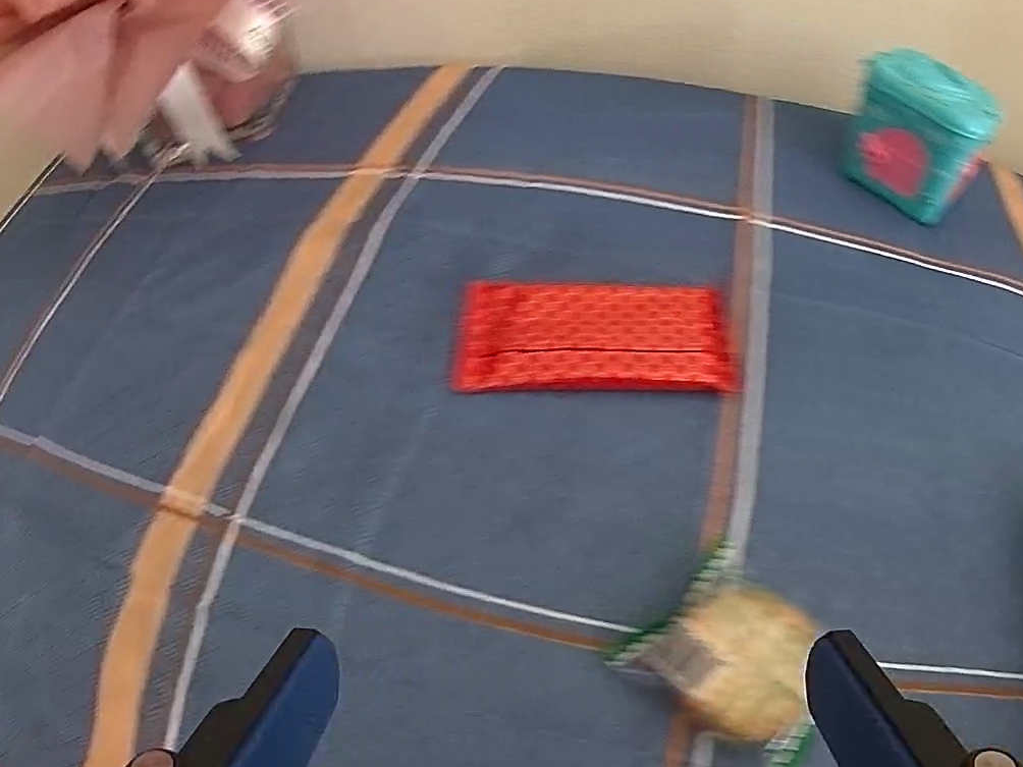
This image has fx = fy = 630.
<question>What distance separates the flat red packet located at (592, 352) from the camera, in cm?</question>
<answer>Looks like 26.4 cm.</answer>
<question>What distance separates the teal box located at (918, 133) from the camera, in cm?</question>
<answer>Looks like 27.8 cm.</answer>
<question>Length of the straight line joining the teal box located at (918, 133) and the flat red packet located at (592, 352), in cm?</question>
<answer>That's roughly 23.5 cm.</answer>
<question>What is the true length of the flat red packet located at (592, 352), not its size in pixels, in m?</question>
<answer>I'd say 0.124 m.</answer>
